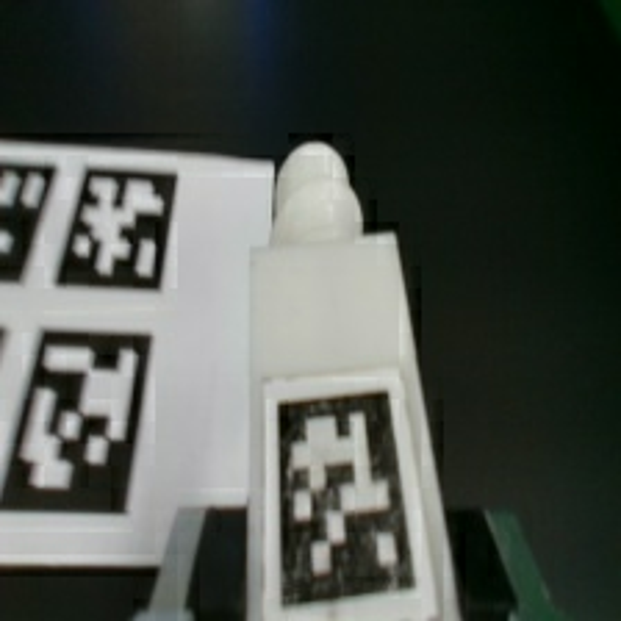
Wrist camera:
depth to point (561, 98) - 11.8 inches
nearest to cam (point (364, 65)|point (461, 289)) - point (461, 289)
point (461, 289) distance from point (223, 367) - 4.7 inches
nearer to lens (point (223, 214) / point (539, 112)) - point (223, 214)
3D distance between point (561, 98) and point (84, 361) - 11.9 inches
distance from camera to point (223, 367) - 7.6 inches
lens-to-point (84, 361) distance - 7.4 inches
